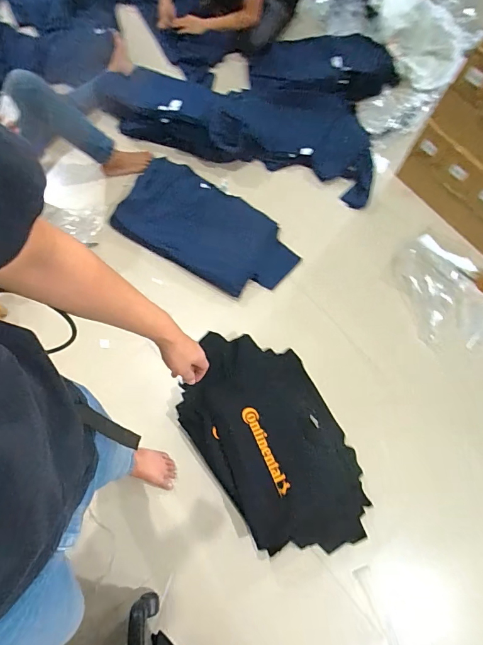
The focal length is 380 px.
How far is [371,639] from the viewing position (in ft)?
3.745

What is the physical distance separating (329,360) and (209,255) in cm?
65.9

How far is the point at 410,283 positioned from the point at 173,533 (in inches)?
50.20

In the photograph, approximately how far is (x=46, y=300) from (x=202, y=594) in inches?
46.68

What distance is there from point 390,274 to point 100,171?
52.91 inches

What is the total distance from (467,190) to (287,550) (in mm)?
1460

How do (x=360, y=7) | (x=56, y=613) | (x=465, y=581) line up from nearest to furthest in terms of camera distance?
(x=56, y=613)
(x=465, y=581)
(x=360, y=7)

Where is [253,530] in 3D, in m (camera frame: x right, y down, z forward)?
(0.039, 0.669, 1.226)

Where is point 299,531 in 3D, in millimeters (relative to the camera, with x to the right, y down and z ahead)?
(185, 671, 1226)

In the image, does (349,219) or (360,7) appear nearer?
(349,219)

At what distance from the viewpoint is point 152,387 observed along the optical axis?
1.333m

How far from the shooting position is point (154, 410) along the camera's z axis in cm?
131.2

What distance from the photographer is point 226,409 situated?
4.288 feet

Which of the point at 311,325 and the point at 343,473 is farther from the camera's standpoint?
the point at 311,325

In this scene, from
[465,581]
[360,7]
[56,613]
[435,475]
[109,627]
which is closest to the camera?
[56,613]

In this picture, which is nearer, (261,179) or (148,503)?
(148,503)

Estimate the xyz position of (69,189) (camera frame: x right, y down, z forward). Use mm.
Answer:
(-709, -548, 1570)

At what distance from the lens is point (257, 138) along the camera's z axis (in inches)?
71.06

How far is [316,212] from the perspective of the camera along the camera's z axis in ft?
5.603

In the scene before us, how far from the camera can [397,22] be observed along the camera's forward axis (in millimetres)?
1843

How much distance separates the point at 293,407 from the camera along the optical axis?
1310mm

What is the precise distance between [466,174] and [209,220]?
1013 millimetres

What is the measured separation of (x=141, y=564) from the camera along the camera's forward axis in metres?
1.177
